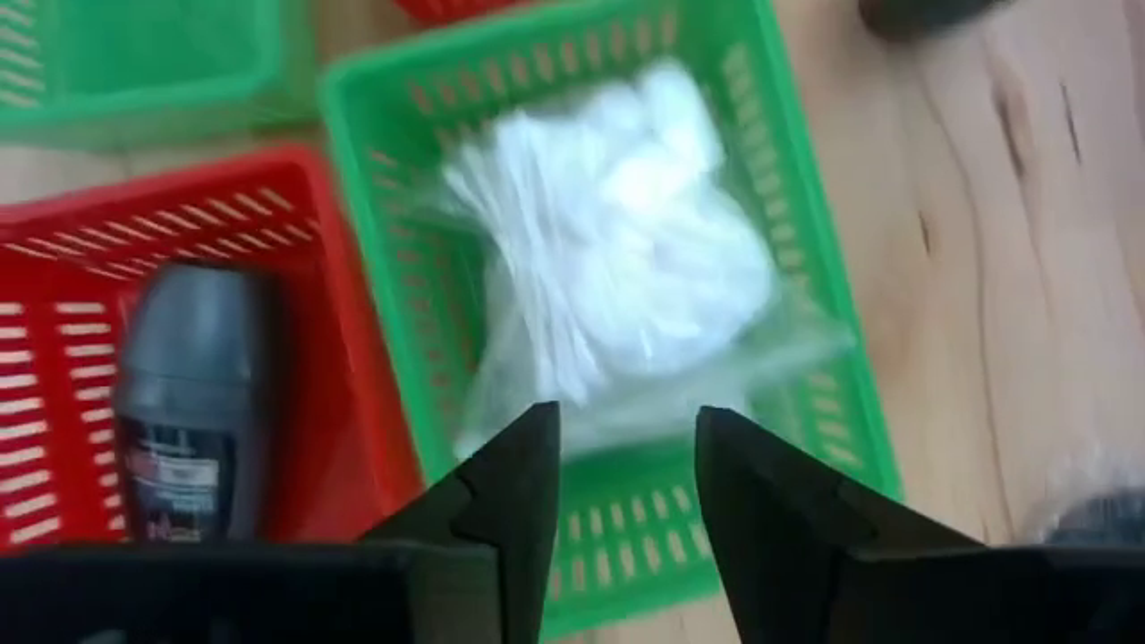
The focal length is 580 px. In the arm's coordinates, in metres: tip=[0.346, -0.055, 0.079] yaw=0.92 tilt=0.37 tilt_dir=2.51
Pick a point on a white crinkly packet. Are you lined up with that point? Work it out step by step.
White crinkly packet: at (609, 233)
Spot straight below the gripper: (615, 401)
Gap right in the image: about -0.002 m
Gap up in the image: about 0.042 m
Image right, in the arm's axes = (cos(yaw), sin(yaw)) = (cos(0.92), sin(0.92)) = (0.606, 0.796)
Image up, in the arm's axes = (-sin(yaw), cos(yaw)) = (-0.796, 0.606)
Move = gap right * image right + gap up * image up = -0.002 * (0.606, 0.796) + 0.042 * (-0.796, 0.606) = (-0.035, 0.024) m
Target = tip + move = (0.346, -0.055) + (-0.035, 0.024) = (0.311, -0.031) m
Distance to move = sqrt((-0.035)^2 + 0.024^2) = 0.042 m
Lined up (within 0.02 m)? 0.042 >= 0.02, so no
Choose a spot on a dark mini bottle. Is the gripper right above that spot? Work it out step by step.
Dark mini bottle: at (179, 412)
Spot straight below the gripper: (615, 401)
Gap right in the image: about -0.119 m
Gap up in the image: about -0.005 m
Image right, in the arm's axes = (cos(yaw), sin(yaw)) = (cos(0.92), sin(0.92)) = (0.606, 0.796)
Image up, in the arm's axes = (-sin(yaw), cos(yaw)) = (-0.796, 0.606)
Move = gap right * image right + gap up * image up = -0.119 * (0.606, 0.796) + (-0.005) * (-0.796, 0.606) = (-0.068, -0.098) m
Target = tip + move = (0.346, -0.055) + (-0.068, -0.098) = (0.278, -0.153) m
Distance to move = sqrt((-0.068)^2 + (-0.098)^2) = 0.119 m
Lined up (within 0.02 m)? 0.119 >= 0.02, so no
